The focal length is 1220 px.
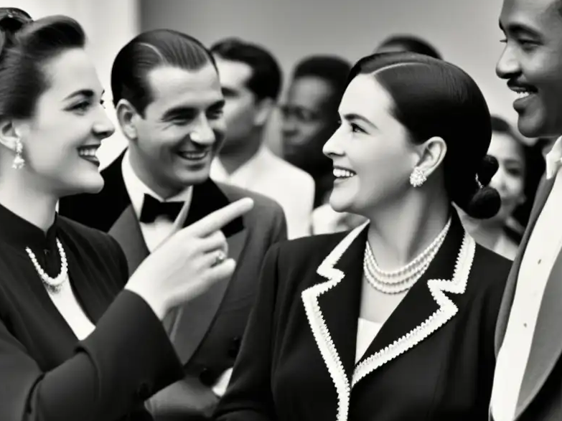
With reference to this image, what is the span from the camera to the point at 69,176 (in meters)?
2.28

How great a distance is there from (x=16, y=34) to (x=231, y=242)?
89 centimetres

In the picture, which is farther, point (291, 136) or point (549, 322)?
point (291, 136)

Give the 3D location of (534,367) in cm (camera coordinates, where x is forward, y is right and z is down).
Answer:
(201, 42, 26)

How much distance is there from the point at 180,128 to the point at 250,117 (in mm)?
1198

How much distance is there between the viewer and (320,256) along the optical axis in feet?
8.14

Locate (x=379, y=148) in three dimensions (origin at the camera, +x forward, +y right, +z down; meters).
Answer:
(2.33, 0.19, -0.12)

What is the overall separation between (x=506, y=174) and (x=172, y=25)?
272 cm

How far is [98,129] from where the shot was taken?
231 cm

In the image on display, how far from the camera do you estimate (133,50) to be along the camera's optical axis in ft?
9.69

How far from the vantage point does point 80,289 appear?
2.36 meters

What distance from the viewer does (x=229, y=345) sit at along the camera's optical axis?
2906 millimetres

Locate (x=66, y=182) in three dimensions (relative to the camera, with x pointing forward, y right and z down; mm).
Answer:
(2278, -398, -52)

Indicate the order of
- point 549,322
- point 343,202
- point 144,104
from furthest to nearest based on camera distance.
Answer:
point 144,104 > point 343,202 > point 549,322

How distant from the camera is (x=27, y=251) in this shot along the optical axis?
226 cm

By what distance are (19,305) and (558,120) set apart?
3.27 ft

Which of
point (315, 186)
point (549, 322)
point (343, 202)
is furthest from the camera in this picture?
point (315, 186)

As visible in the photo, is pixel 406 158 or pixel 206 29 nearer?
pixel 406 158

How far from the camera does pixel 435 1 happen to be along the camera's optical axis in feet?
18.4

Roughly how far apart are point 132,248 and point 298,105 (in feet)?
5.56

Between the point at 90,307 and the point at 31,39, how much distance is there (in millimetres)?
516

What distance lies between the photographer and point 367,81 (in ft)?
7.79

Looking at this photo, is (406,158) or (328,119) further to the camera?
(328,119)
